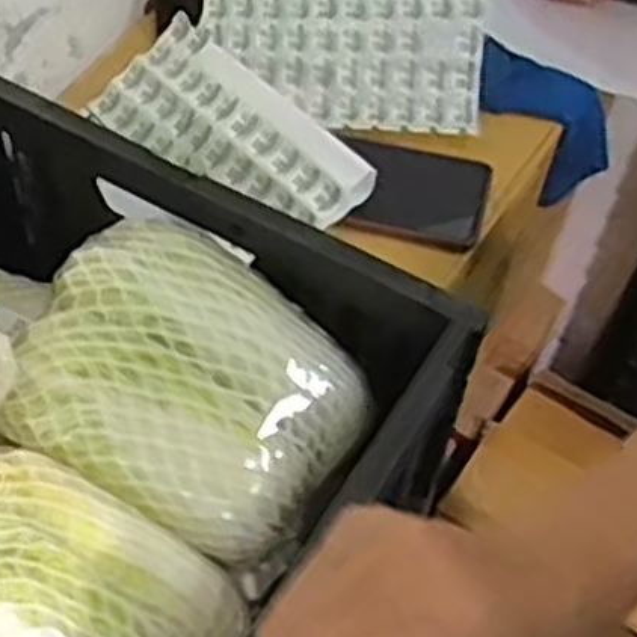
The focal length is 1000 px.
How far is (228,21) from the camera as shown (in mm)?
768

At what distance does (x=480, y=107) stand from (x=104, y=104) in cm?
27.7

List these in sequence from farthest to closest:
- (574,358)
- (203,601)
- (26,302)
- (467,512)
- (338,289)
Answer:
(574,358), (467,512), (26,302), (338,289), (203,601)

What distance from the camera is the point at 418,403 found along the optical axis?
535 millimetres

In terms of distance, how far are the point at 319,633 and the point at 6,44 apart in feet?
1.85

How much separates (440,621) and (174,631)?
22.7 centimetres

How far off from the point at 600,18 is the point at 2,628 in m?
0.66

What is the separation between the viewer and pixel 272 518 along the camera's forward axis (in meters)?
0.51

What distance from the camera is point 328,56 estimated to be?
0.76 metres

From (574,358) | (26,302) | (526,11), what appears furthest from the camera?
(574,358)

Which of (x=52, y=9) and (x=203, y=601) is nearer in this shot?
(x=203, y=601)

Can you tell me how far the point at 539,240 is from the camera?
1132 mm

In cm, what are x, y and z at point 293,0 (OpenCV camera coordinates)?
(-2.0, -23.6, 77.2)

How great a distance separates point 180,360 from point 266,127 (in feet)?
0.78

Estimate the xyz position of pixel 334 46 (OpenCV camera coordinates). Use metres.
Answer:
(0.011, -0.199, 0.757)

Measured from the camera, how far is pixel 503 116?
2.475 ft

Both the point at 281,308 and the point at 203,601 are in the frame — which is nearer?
the point at 203,601

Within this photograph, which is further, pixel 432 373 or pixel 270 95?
pixel 270 95

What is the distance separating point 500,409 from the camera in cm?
113.3

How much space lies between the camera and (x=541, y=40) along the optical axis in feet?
2.65

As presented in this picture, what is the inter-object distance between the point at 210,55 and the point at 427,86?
16.0cm

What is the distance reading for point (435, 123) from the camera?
29.67 inches

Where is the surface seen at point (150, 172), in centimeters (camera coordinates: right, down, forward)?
(-9.7, -8.3, 57.8)
